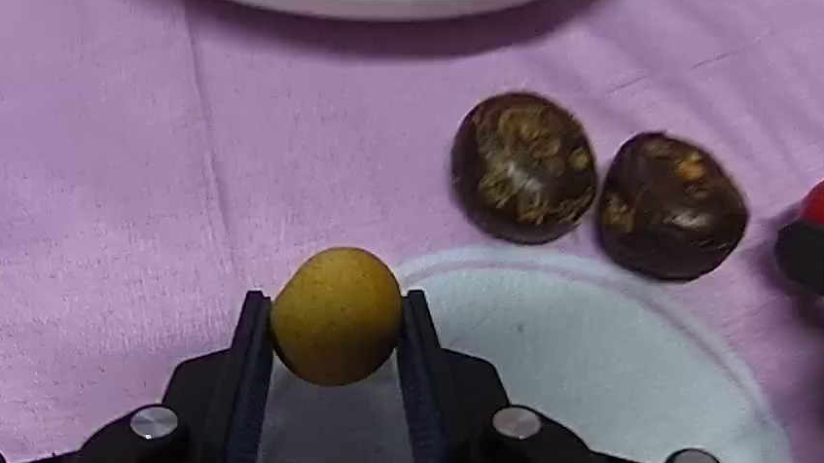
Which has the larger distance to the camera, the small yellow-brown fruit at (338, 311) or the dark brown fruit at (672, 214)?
the dark brown fruit

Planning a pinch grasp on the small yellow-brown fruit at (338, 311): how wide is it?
approximately 2.4cm

